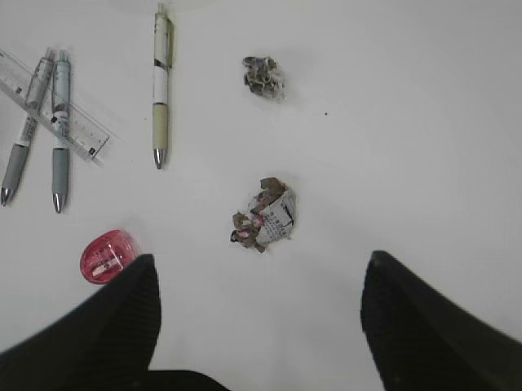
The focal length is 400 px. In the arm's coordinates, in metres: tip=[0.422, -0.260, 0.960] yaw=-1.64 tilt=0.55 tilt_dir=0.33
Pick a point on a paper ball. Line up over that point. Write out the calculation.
Paper ball: pixel (268, 215)
Going straight down, the gripper lands at: (310, 232)
Offset right in the picture ≈ -0.027 m
Offset up in the picture ≈ 0.012 m
Picture right, in the arm's axes = (cos(yaw), sin(yaw)) = (cos(-1.64), sin(-1.64)) = (-0.069, -0.998)
Picture up, in the arm's axes = (-sin(yaw), cos(yaw)) = (0.998, -0.069)
Move = offset right × picture right + offset up × picture up = -0.027 × (-0.069, -0.998) + 0.012 × (0.998, -0.069) = (0.014, 0.026) m
Target = tip + move = (0.422, -0.260) + (0.014, 0.026) = (0.436, -0.234) m
Length of the move = √(0.014² + 0.026²) = 0.030 m
Lined up to begin with (within 0.02 m)? 0.030 ≥ 0.02, so no
